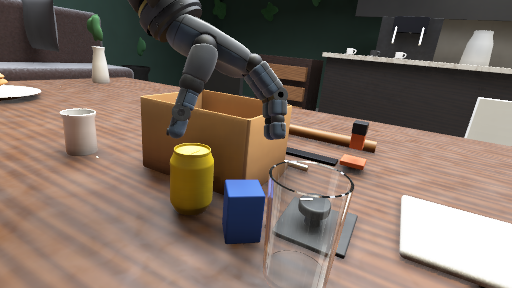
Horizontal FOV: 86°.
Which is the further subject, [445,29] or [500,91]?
[445,29]

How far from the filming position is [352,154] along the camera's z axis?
64.1 cm

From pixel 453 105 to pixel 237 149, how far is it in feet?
11.368

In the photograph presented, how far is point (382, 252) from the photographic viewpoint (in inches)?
12.41

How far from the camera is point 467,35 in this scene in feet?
14.481

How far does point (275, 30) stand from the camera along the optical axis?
18.922 ft

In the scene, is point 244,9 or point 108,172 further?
point 244,9

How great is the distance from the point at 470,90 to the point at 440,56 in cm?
209.6

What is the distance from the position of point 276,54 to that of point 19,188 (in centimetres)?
589.3

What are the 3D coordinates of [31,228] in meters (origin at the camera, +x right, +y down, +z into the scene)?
(-0.242, 0.091, 0.299)

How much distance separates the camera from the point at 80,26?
355.9cm

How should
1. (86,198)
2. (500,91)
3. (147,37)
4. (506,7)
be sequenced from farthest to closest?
1. (147,37)
2. (506,7)
3. (500,91)
4. (86,198)

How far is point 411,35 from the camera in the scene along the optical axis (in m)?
3.263

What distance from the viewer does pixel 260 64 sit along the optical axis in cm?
27.8

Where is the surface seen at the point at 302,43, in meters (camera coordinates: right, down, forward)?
(0.935, -2.021, 5.575)

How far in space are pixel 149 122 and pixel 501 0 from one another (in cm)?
449.5

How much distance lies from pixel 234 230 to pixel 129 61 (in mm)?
5853

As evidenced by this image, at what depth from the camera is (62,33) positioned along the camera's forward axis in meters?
3.395

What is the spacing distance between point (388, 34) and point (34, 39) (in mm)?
4045

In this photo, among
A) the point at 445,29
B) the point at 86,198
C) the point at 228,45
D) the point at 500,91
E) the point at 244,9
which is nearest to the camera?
the point at 228,45

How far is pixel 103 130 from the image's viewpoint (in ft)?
2.094

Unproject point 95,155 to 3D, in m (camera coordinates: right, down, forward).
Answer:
(-0.289, 0.021, 0.499)

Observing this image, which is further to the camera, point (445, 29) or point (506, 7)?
point (445, 29)
